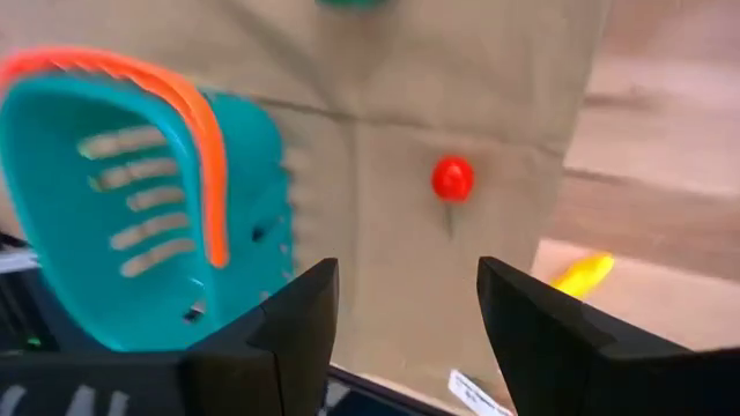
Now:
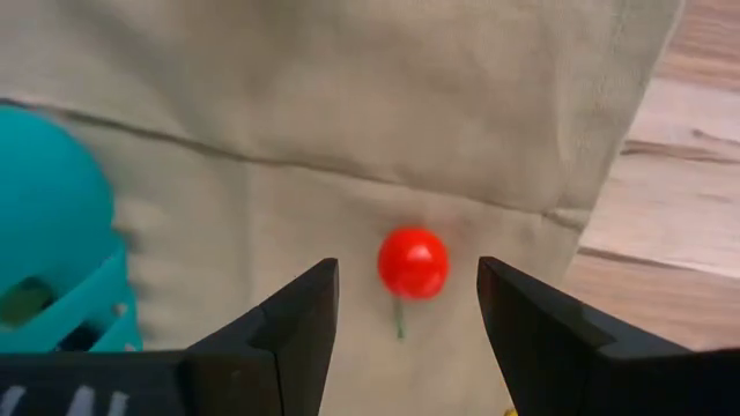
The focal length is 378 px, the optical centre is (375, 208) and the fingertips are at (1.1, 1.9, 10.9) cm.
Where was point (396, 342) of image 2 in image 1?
[447, 239]
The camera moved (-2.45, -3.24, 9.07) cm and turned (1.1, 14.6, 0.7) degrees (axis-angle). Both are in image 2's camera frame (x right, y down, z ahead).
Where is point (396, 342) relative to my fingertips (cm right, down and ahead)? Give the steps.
Match in image 1: (447, 239)
Lens distortion: small
Without the rotation = (447, 239) rotated by (-1.1, -14.6, -0.7) degrees = (350, 246)
Shift in y = 246 - 342 = -96 px
Pixels from centre = 246 - 208 = 38 px
Depth = (focal length * move down - pixels from centre * move ahead) / shift = (378 * (-3.24) - 38 * 9.07) / (-96) = (-1224.72 - 344.66) / (-96) = -1569.38 / (-96) = 16.3 cm
Right of the camera = (x - centre x) * depth / focal length = (396 - 375) * 16.3 / 378 = 0.9 cm
Down from the camera = (y - centre y) * depth / focal length = (342 - 208) * 16.3 / 378 = 5.8 cm
From the fingertips = (right, down, depth) - fingertips = (0.9, 5.8, 16.3) - (1.1, 1.9, 10.9) = (-0.2, 3.9, 5.4) cm
Would the fingertips close on that exact spot? no
